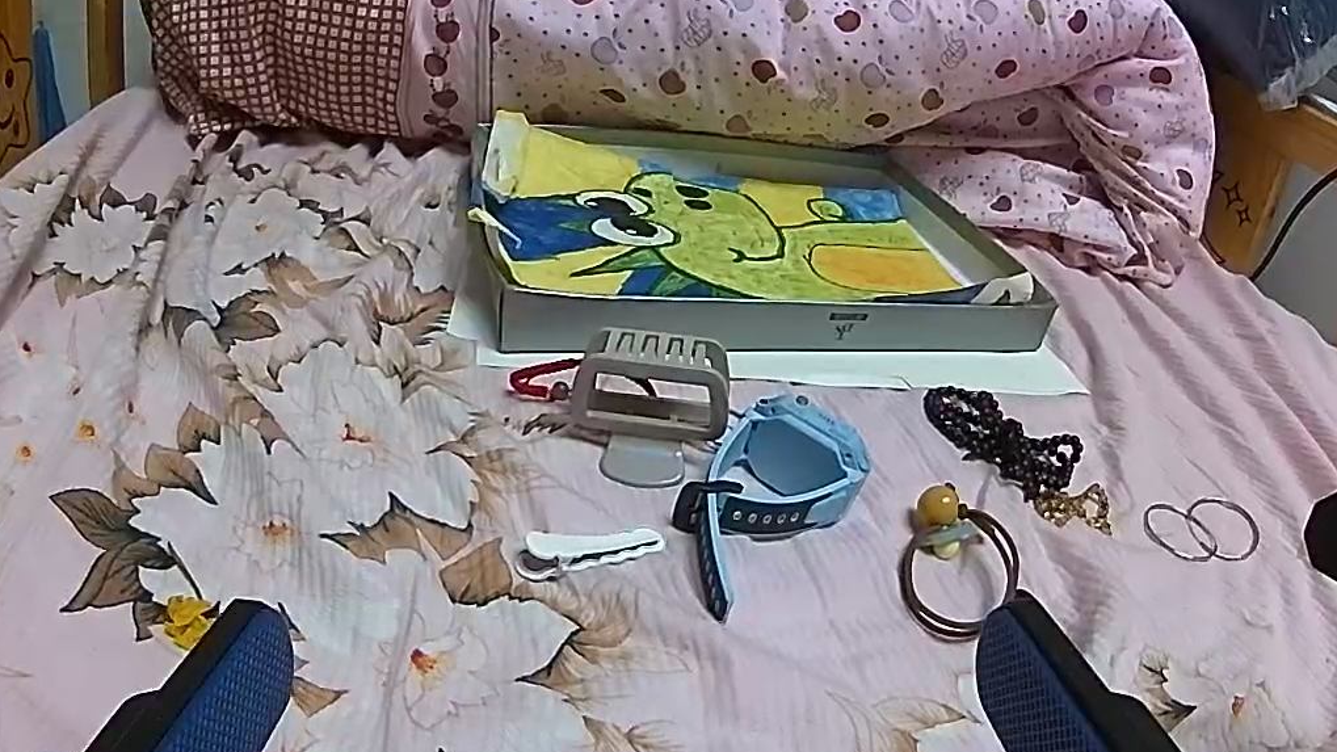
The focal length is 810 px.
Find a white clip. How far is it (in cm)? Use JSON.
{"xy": [547, 554], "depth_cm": 27.0}
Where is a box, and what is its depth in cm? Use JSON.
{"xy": [526, 316], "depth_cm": 37.8}
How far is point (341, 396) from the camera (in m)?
0.329
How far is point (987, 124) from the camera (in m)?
0.629
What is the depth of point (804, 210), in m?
0.590
